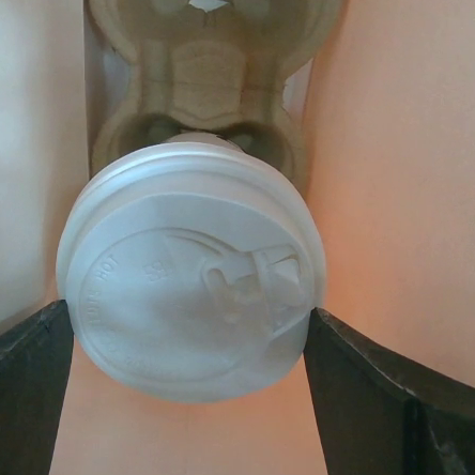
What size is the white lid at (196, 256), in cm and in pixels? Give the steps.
Real span ≈ 8.3 cm
Edge pixels: (144, 391), (237, 150)
Span in pixels = sqrt((237 - 144)^2 + (391 - 150)^2) = 258 px
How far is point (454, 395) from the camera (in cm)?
7.5
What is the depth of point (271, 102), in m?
0.171
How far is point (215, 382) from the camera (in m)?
0.152
